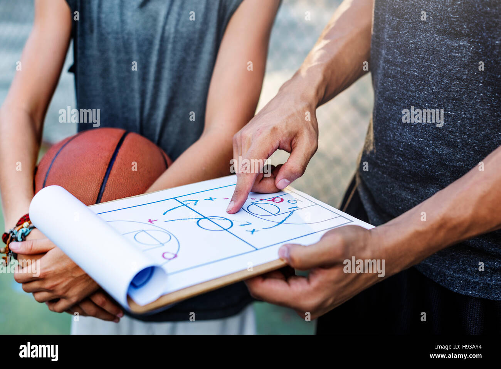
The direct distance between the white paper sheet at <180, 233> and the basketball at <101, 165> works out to 0.280 m.
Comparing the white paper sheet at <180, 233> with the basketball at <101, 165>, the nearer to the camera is the white paper sheet.
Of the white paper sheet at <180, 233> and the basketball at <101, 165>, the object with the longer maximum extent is the white paper sheet.
